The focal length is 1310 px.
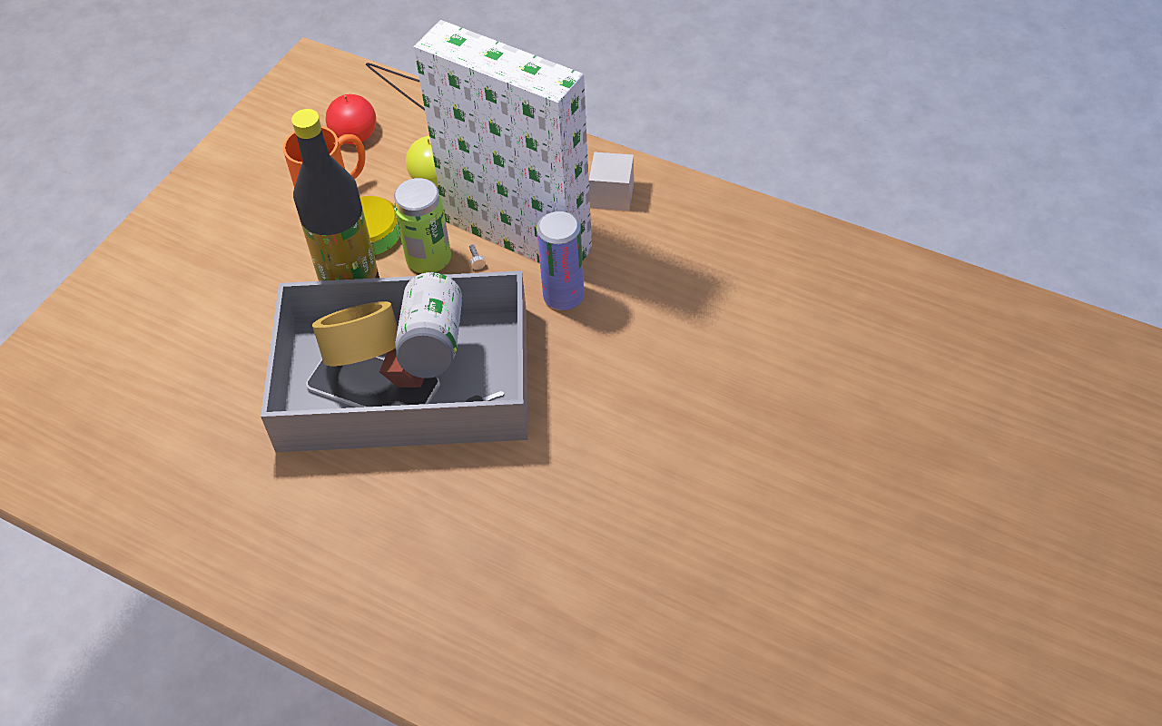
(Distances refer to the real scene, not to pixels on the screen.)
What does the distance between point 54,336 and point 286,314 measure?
31.4 centimetres

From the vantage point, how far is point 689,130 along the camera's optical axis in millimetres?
3127

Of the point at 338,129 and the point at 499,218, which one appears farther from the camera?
the point at 338,129

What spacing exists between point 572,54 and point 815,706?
2.28m

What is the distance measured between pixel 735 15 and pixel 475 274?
2.00m

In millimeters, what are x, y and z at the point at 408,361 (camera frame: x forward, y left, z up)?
(1502, 197, 2)

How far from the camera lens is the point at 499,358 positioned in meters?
1.63

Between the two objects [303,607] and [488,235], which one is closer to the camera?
[303,607]

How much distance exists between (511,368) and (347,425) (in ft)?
0.72

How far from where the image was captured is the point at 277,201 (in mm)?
1808

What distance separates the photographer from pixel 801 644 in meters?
1.39

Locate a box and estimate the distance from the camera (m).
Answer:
(504,137), 1.566 m

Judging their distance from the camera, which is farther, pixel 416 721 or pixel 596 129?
pixel 596 129

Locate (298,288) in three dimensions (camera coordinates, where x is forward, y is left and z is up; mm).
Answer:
(1618, 348, 92)

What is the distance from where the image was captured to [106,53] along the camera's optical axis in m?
3.38

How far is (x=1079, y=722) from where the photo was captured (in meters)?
1.32

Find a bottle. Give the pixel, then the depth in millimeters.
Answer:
(329,208), 1531 millimeters

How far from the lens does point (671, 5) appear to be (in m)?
3.41

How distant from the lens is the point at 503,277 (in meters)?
1.61
